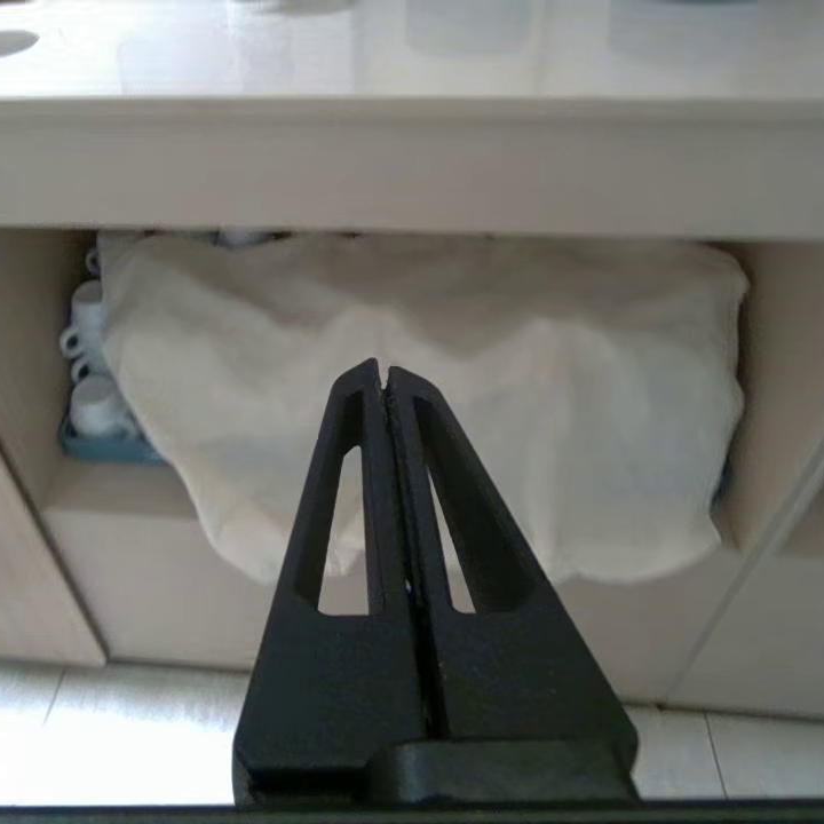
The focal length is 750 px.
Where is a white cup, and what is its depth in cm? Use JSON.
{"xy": [102, 419], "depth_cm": 90.8}
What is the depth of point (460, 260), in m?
0.85
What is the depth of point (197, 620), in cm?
103.1
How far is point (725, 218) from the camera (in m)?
0.53
